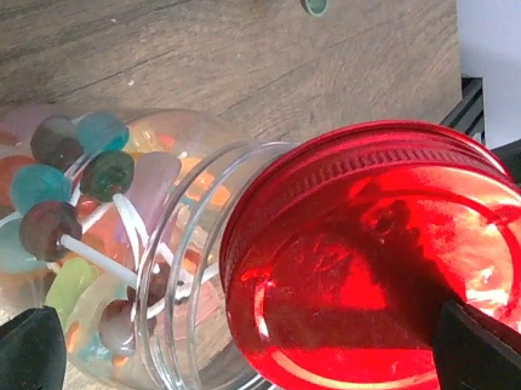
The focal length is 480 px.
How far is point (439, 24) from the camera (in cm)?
47.5
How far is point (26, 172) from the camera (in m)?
0.133
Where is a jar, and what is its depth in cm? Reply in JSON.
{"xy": [74, 204], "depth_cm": 12.0}
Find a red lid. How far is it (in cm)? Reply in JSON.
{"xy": [383, 219], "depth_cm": 8.2}
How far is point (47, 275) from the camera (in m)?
0.119
